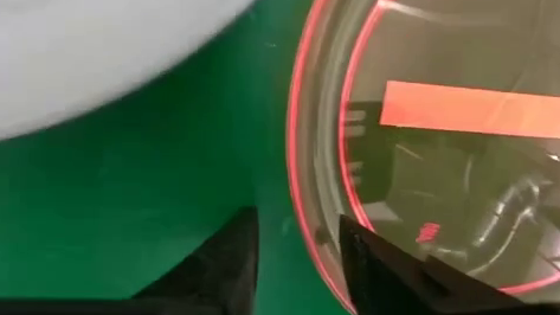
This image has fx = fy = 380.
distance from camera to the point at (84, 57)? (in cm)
Somewhere near 8.2 cm.
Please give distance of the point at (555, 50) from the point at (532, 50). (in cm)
Roughly 0.7 cm in a straight line.
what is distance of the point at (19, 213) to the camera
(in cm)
Maybe 9.5 cm.
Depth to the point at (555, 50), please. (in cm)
It's about 11.1 cm away.
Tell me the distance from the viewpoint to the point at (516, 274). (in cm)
Roughly 12.8 cm.
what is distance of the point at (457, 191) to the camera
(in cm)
11.7 cm or so.
